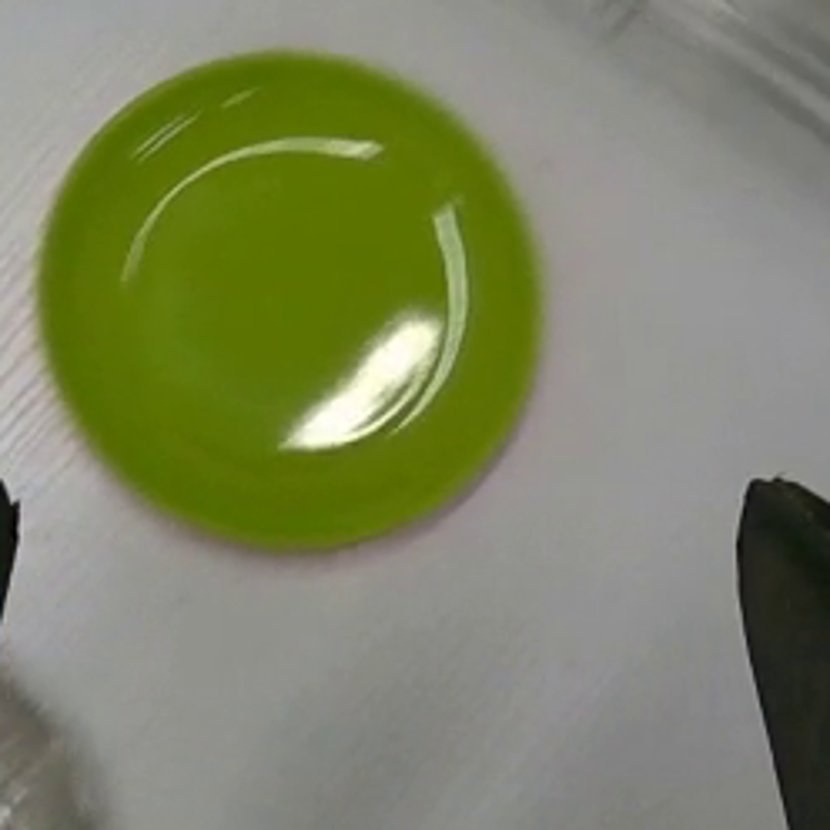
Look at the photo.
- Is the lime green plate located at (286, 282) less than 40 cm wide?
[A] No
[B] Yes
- [B] Yes
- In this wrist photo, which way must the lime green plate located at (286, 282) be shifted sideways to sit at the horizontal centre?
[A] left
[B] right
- [B] right
